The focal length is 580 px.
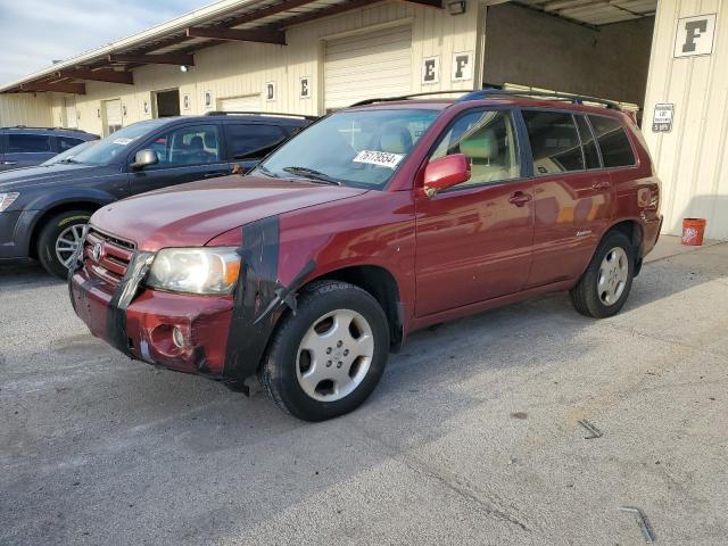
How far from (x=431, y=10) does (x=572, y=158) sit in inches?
310

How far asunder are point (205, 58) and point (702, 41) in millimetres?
13843

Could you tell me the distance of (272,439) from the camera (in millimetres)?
3006

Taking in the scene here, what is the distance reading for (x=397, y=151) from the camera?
358 cm

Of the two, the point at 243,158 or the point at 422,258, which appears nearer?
the point at 422,258

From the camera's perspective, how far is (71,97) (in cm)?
2991

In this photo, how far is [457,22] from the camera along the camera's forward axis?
10.8 metres

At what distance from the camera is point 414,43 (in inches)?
456

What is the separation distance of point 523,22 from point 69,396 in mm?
12241

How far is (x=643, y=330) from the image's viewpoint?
15.7ft

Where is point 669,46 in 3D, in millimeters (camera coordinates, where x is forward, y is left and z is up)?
(9086, -4746, 3526)

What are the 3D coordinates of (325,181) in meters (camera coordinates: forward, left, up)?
(3.58, 0.23, 0.56)

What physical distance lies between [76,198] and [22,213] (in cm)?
52

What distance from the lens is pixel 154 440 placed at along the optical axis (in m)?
3.00

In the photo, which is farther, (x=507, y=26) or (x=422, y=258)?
(x=507, y=26)

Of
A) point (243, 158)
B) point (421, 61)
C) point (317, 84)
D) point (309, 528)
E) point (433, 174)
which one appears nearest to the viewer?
point (309, 528)

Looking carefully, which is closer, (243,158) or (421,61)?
(243,158)

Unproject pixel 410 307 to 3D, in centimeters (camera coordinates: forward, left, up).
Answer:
(347, -27, -21)

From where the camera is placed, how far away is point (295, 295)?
9.53 ft

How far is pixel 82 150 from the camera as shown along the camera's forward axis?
23.1ft

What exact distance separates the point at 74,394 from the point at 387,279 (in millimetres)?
2006

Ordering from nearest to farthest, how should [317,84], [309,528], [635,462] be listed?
[309,528], [635,462], [317,84]

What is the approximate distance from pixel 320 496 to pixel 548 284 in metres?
2.65
